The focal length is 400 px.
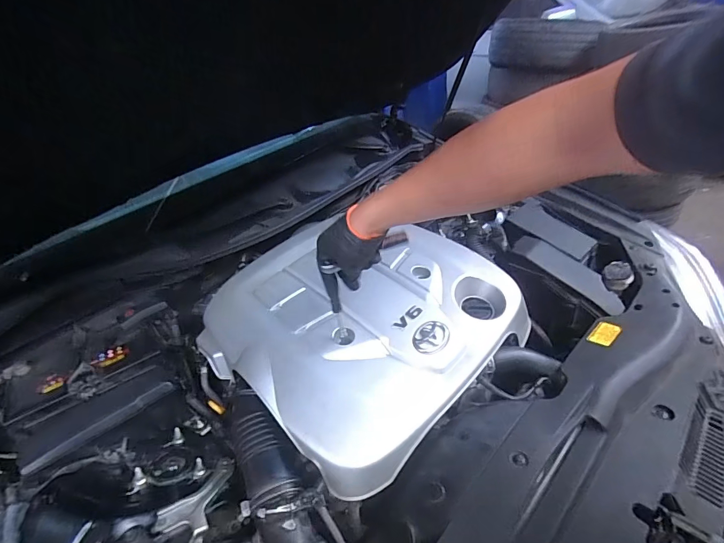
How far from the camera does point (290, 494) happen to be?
59.7 centimetres

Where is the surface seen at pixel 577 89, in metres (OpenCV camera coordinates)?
(0.193, -0.163, 0.358)

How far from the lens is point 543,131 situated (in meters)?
0.373

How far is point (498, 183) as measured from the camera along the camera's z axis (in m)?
0.414

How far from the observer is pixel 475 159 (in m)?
0.420

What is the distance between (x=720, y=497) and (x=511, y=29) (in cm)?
247.6

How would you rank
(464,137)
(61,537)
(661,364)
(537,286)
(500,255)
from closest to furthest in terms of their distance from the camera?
(464,137)
(61,537)
(661,364)
(537,286)
(500,255)

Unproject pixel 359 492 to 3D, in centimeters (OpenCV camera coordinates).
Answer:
(-0.3, 34.7, 62.6)

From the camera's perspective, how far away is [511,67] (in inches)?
95.04

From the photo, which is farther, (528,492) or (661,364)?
(661,364)

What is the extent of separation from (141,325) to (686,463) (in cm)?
106.0

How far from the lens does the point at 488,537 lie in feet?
1.893

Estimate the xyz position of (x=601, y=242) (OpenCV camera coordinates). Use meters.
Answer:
(0.636, -0.077, 1.061)

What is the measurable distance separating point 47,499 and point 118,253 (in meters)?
0.526

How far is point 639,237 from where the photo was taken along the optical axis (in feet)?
3.546

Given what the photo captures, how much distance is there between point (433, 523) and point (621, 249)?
851mm

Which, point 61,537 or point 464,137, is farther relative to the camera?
point 61,537

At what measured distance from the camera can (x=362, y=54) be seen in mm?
973

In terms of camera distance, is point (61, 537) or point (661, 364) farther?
point (661, 364)

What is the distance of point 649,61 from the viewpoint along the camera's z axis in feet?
0.981

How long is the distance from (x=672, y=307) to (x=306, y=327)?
0.805 meters

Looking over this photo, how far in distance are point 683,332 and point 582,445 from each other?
38.9cm

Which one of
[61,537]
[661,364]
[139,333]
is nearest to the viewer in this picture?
[61,537]
